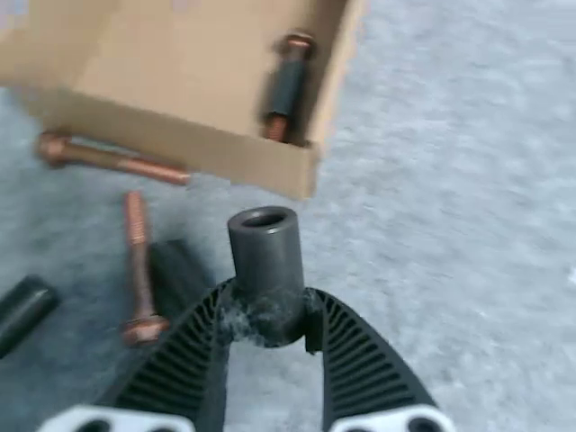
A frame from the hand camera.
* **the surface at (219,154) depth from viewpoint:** 186 millimetres.
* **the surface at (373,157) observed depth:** 220 millimetres.
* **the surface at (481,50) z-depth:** 252 millimetres.
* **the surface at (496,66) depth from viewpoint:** 248 millimetres.
